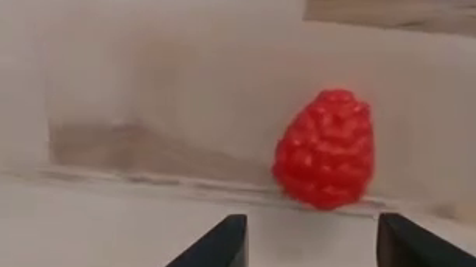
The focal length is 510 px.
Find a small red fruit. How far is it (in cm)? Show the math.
Position in the image: (325, 152)
Edge pixels: (322, 92), (322, 208)
Apparent span = 208 − 92 = 116 px
True span ≈ 2.7 cm
Depth = focal length × true span ÷ apparent span = 510 × 2.7 ÷ 116 = 11.9 cm
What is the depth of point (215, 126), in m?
0.130
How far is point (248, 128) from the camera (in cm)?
13.0
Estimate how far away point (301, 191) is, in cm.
11.8
